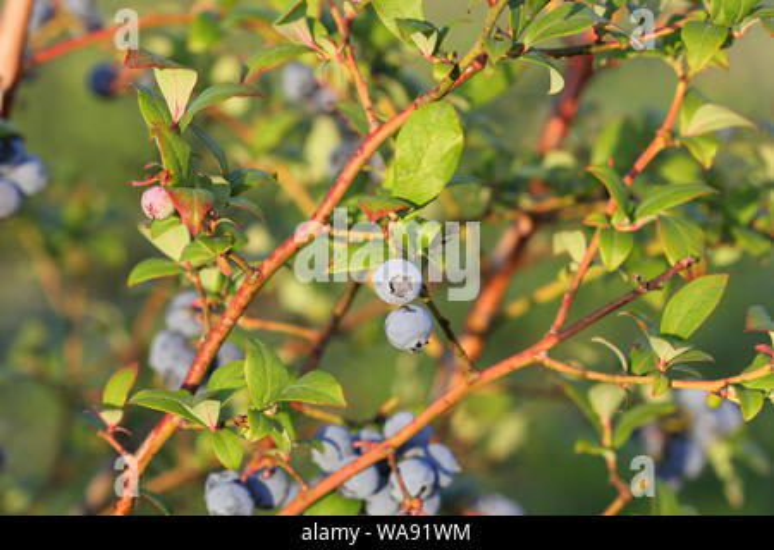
Edge to edge, the cluster of blueberries at pixel (x=379, y=476) spans 4 centimetres.
The cluster of blueberries at pixel (x=379, y=476) has a depth from the camera of 42 centimetres.
distance from the blueberry at pixel (x=171, y=356) to the cluster of blueberries at pixel (x=379, y=476) is roughly 8 centimetres
